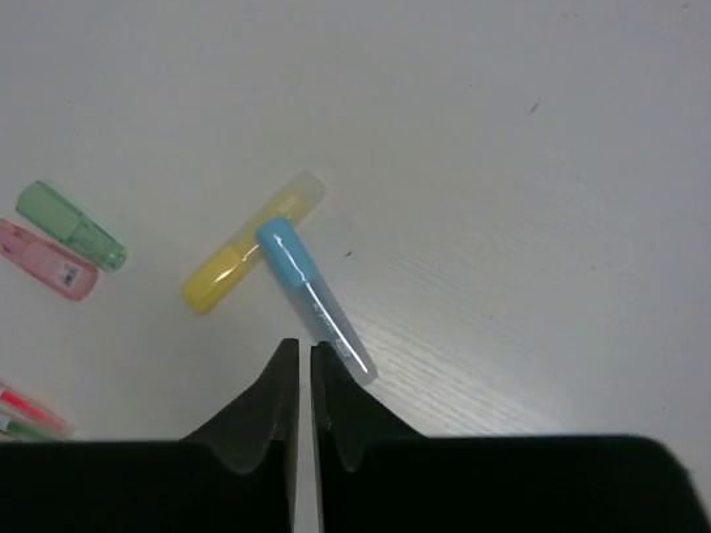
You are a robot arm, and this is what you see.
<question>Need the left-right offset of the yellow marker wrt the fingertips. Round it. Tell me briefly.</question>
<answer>Close to 5cm left.</answer>
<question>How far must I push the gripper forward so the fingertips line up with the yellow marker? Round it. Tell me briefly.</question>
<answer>15cm forward.</answer>
